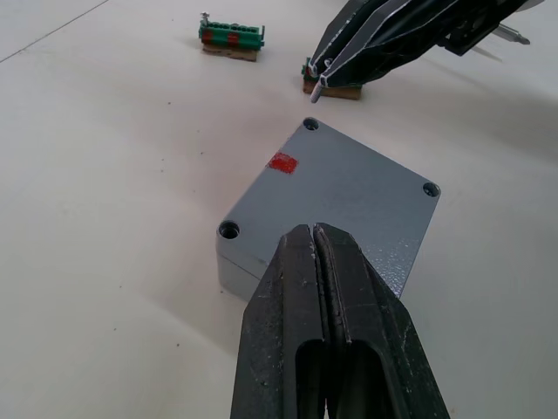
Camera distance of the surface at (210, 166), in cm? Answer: 21.0 cm
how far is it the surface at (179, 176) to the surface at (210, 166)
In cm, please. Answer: 2.0 cm
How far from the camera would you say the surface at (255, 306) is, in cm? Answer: 6.5 cm
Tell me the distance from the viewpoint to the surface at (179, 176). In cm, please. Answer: 20.4 cm
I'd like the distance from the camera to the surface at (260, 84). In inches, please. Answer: 10.1 in
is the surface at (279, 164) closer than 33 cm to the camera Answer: yes
